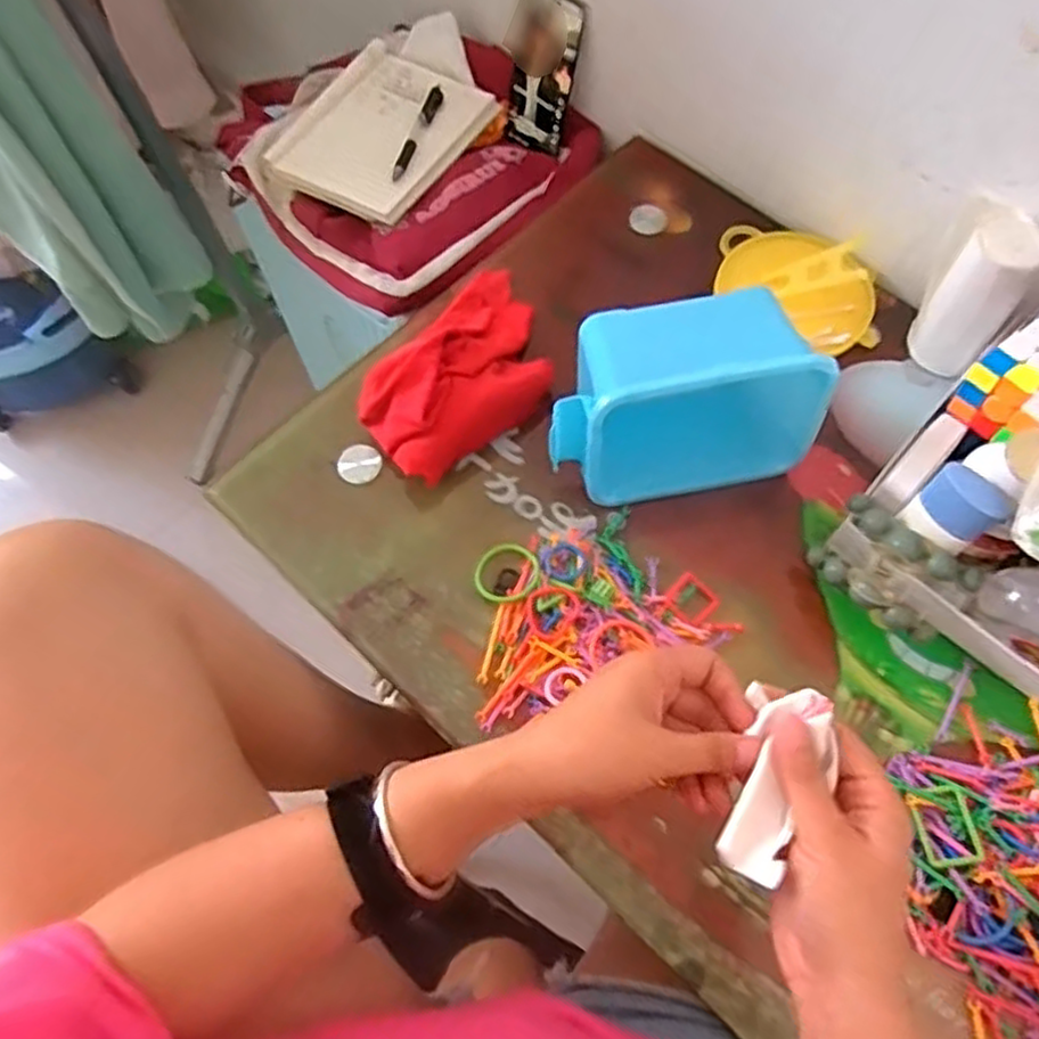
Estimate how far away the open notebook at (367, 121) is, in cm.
79.9
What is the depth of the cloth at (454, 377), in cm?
62.7
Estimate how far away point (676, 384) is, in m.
0.53
